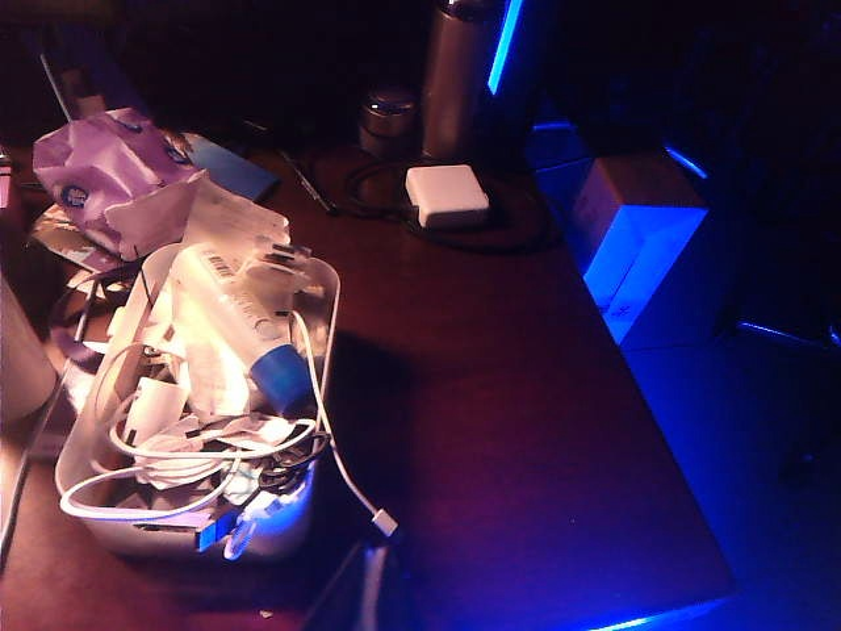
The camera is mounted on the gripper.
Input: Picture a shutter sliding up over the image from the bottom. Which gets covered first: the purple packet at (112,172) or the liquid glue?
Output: the liquid glue
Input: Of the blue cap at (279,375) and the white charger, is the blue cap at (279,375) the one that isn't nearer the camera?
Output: no
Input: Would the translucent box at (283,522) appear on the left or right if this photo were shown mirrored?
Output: right
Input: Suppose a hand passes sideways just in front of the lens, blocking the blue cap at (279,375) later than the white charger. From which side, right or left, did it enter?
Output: right
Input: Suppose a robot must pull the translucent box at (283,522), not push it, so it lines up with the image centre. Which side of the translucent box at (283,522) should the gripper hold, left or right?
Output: right
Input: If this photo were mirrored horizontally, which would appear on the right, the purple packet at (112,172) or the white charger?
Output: the purple packet
